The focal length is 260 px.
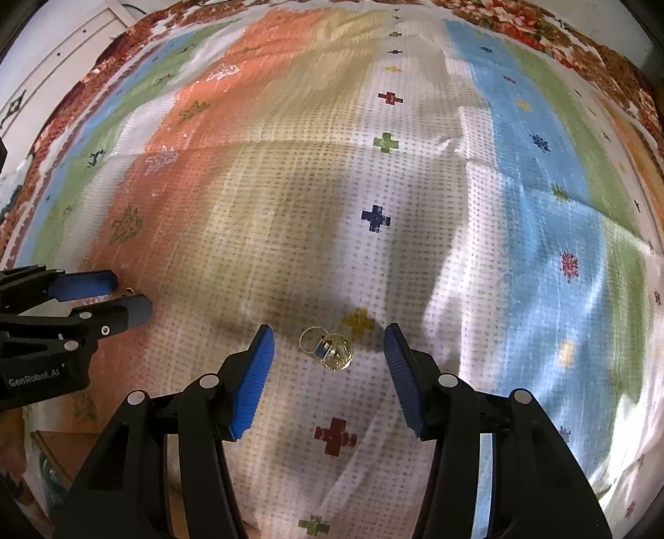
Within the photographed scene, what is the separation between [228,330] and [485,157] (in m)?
0.196

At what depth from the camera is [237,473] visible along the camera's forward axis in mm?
101

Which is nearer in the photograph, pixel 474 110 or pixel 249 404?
pixel 249 404

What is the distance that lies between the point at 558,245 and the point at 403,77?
0.190 meters

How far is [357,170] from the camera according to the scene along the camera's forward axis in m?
0.151

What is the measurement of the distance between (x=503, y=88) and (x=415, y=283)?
24.7 centimetres

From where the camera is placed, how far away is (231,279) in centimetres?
13.8

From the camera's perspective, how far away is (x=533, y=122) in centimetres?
16.4

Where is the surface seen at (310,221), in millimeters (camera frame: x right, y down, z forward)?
(-12, -27, 144)

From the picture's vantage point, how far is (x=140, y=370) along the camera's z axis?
12.2 centimetres

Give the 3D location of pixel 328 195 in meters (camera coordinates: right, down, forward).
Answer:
(-0.002, -0.043, 0.148)

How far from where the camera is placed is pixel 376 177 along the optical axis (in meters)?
0.149

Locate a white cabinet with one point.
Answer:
[57,75]

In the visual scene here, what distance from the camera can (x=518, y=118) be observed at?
16.4 centimetres

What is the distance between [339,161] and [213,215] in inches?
3.43

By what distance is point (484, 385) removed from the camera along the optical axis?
10.7 cm

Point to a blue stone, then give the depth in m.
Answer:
(327, 350), 0.122 m

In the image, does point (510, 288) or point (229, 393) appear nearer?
point (229, 393)
